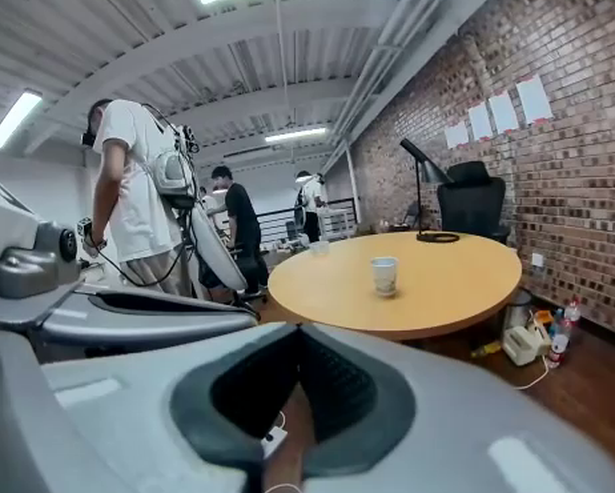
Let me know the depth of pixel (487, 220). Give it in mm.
1118 millimeters
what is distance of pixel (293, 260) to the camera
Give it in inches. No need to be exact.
41 inches
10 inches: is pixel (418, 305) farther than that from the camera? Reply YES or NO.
YES
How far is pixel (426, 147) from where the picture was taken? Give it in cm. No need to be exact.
212 centimeters
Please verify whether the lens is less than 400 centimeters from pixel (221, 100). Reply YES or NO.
YES
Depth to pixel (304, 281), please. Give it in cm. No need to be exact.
74 centimeters
